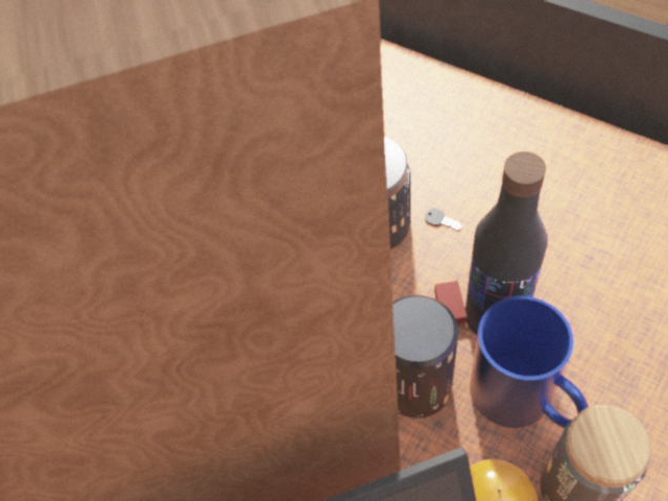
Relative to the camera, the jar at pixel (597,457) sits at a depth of 53.1 centimetres.
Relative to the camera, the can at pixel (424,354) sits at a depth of 59.3 centimetres.
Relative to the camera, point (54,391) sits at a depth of 33.8 centimetres.
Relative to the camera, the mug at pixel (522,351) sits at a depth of 70.3 centimetres.
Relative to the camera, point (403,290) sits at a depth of 76.4 centimetres.
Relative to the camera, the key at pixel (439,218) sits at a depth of 80.3 centimetres.
